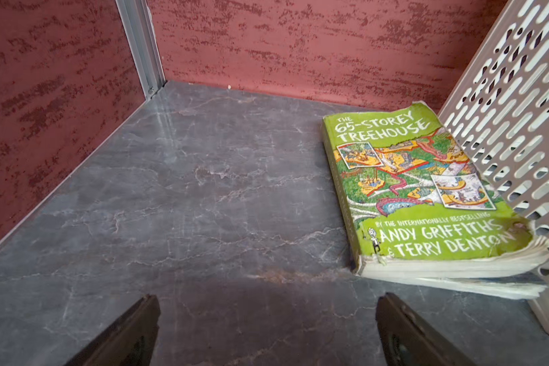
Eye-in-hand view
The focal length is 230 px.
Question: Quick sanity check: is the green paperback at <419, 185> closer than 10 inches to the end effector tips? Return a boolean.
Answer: true

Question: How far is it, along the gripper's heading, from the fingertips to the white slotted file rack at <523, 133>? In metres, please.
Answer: about 0.144 metres

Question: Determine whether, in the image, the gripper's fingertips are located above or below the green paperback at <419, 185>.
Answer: below

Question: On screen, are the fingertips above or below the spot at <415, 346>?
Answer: above

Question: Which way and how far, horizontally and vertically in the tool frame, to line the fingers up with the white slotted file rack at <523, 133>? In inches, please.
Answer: 9.4 inches right, 1.0 inches up

